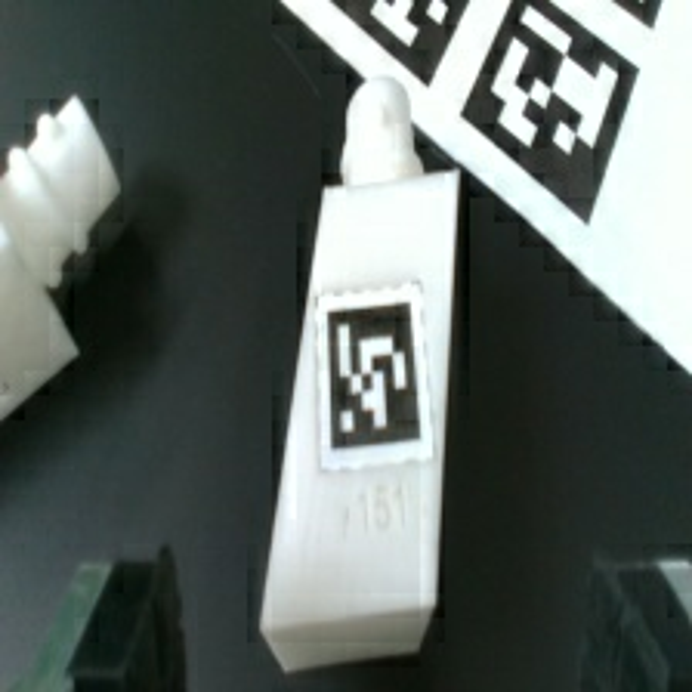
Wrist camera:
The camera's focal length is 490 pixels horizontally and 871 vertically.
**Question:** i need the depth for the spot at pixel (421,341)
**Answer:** 11.4 cm

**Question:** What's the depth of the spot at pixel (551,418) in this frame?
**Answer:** 14.5 cm

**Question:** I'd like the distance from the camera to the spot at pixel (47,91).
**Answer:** 18.4 cm

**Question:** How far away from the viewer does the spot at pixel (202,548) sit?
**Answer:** 13.7 cm

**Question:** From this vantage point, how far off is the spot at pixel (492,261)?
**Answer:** 16.0 cm

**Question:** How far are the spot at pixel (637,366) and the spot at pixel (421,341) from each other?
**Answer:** 7.9 cm

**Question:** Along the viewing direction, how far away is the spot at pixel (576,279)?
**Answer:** 15.8 cm

